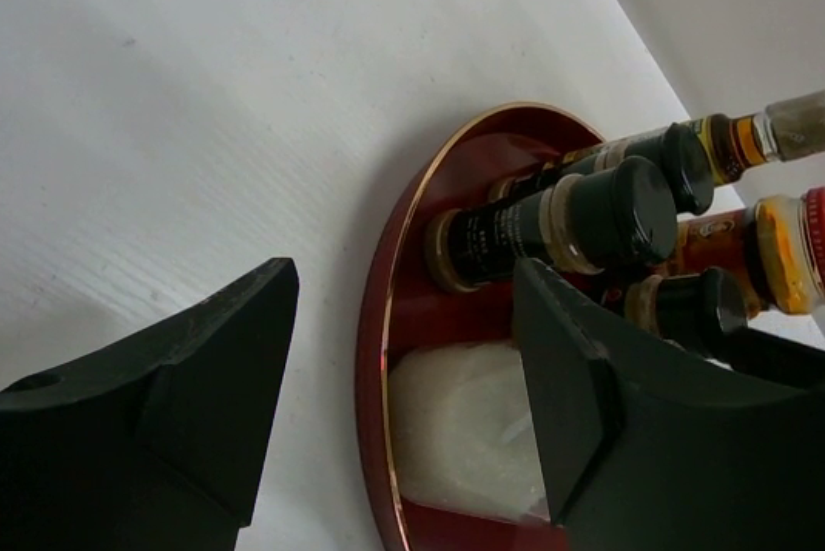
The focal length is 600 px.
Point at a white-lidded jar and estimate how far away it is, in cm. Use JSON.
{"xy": [464, 428], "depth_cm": 21.6}
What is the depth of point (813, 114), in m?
0.27
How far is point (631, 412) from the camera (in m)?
0.07
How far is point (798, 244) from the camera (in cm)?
29.8
